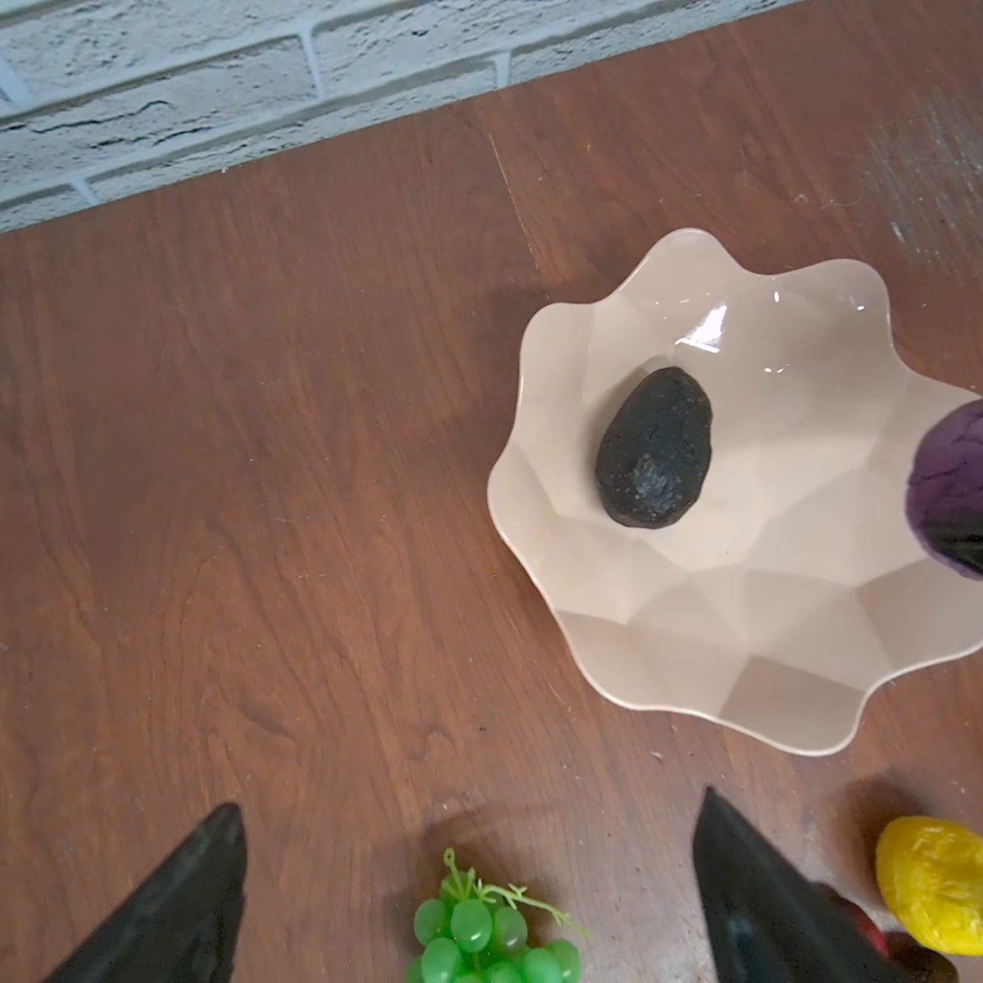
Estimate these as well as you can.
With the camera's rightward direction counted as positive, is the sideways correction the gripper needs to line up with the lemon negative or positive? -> Positive.
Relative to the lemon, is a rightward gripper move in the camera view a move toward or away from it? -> Toward.
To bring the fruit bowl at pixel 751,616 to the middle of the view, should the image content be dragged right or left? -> Left.
